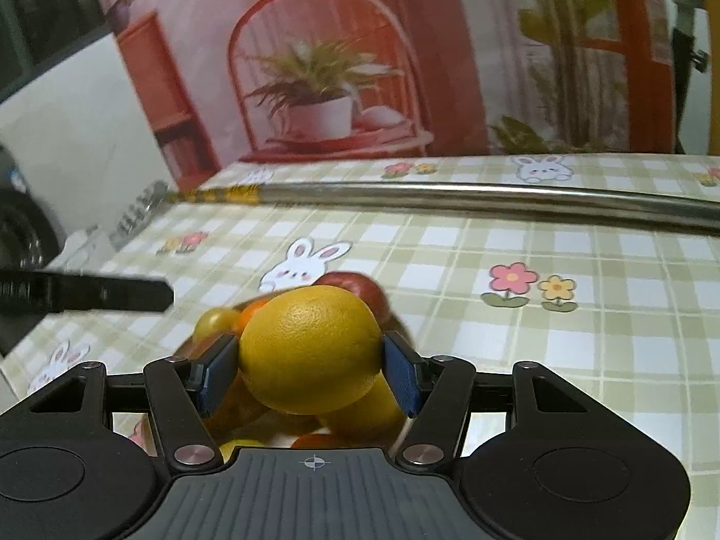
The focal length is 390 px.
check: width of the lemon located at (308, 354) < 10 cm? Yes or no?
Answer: yes
